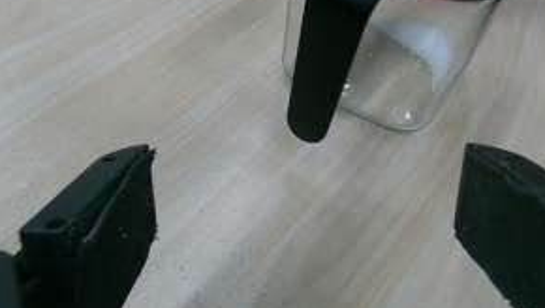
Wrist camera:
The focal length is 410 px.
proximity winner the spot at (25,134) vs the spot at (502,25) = the spot at (25,134)
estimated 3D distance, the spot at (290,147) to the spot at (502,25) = 154 mm
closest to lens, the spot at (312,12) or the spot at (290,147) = the spot at (312,12)
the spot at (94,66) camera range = 186 mm
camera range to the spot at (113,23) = 205 mm
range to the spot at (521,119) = 184 mm
